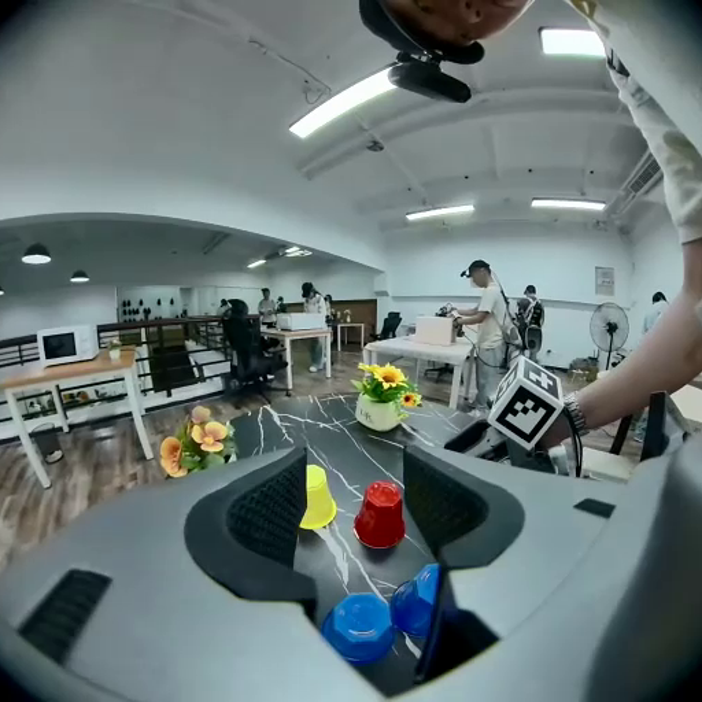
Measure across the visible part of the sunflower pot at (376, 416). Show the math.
Actual size ≈ 11.9 cm
Opposite edges: (357, 409), (399, 420)
Apparent size = √((399 − 357)² + (420 − 409)²) = 43 px
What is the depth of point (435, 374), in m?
3.610
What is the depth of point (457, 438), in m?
0.322
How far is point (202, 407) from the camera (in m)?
0.292
